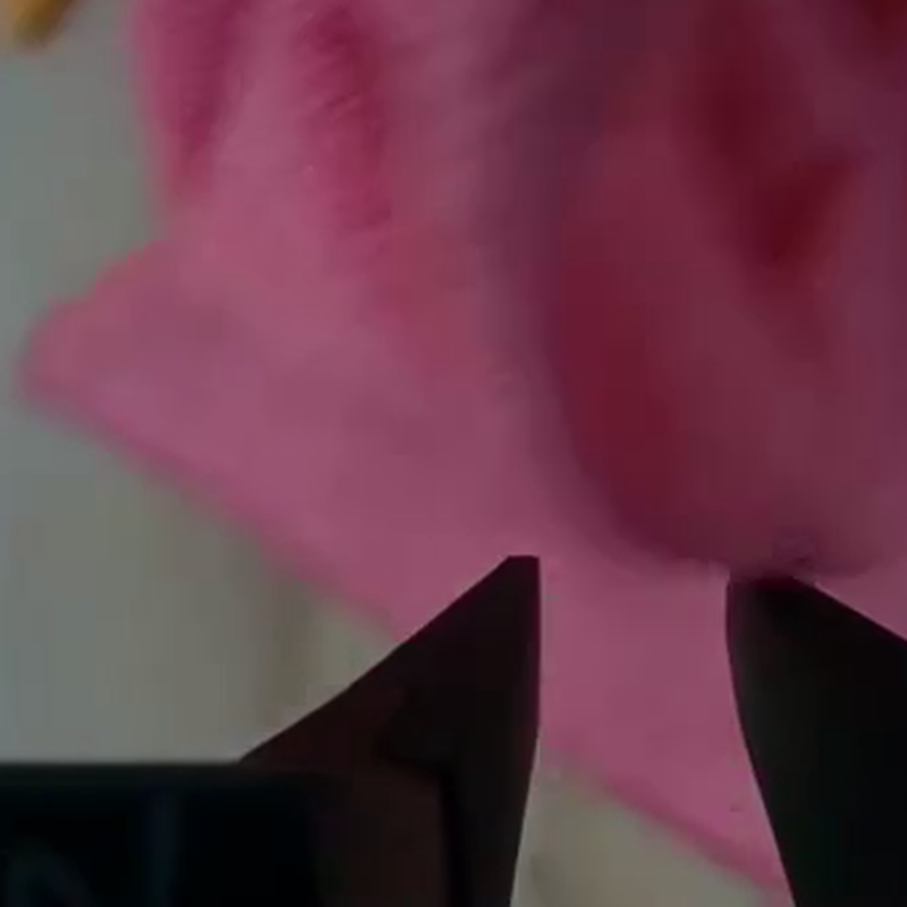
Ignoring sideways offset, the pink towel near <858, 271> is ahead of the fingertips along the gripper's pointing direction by 44 mm.
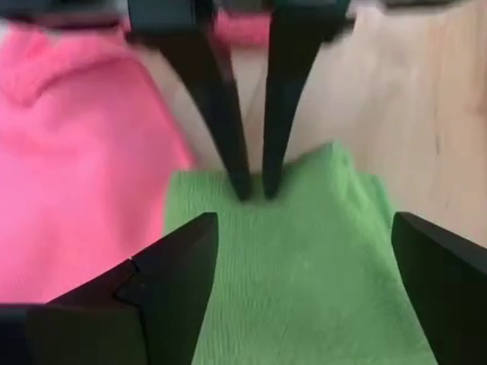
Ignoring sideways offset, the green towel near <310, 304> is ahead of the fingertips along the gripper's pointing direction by 24 mm.
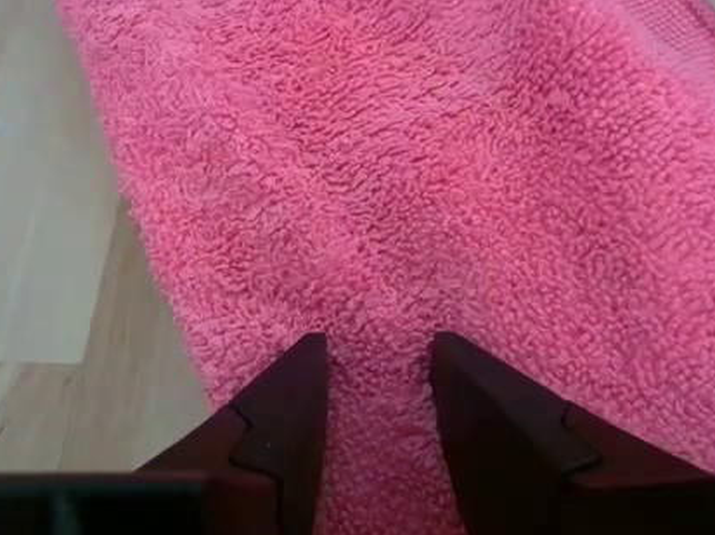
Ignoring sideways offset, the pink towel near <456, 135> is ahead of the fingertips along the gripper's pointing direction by 36 mm.
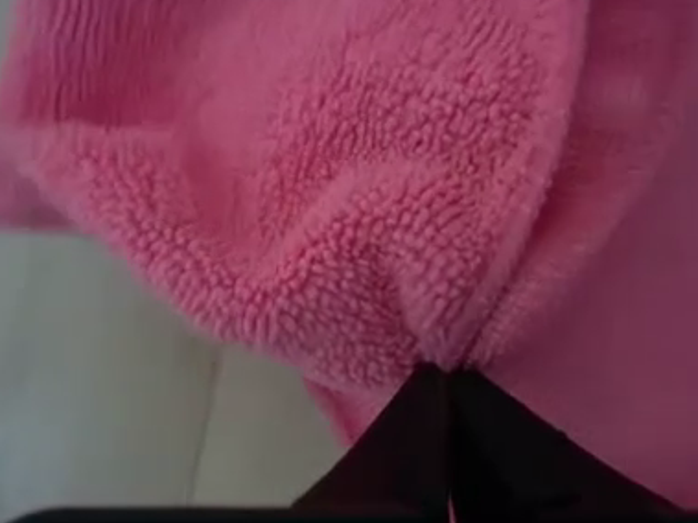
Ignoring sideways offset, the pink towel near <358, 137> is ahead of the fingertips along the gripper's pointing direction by 15 mm.
